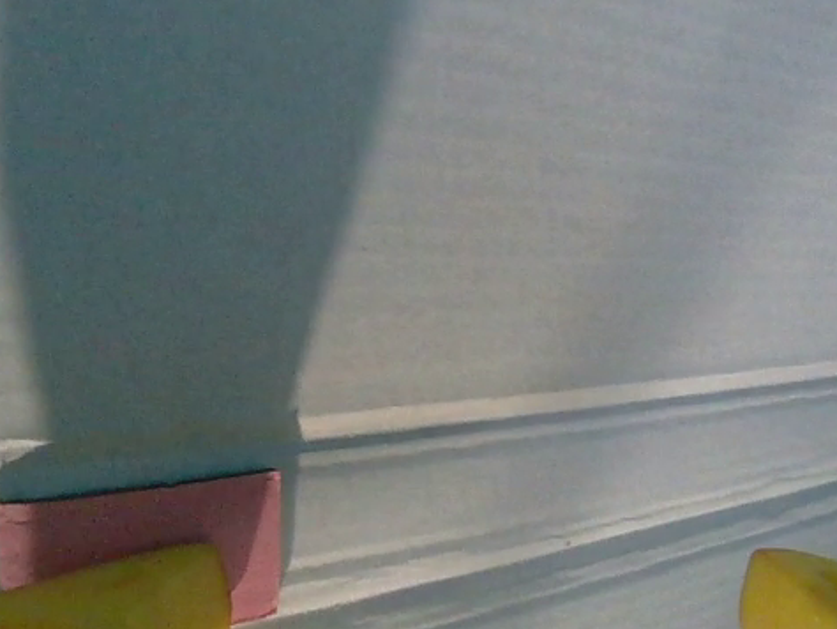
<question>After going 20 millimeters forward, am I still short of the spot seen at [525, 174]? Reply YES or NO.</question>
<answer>YES</answer>
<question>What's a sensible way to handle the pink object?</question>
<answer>Grip it gently by its edges so that it doesn't bend or get crushed.</answer>
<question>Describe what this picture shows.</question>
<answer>Two yellow gripper fingertips are at the bottom of the view, the left one in front of a flat-looking pink object, with a pale ridged surface behind them crossed by a broad dark shadow.</answer>
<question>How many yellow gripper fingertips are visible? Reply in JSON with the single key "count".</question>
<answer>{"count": 2}</answer>
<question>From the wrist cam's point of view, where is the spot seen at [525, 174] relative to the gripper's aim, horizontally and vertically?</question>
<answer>right: 6 millimeters, up: 46 millimeters</answer>
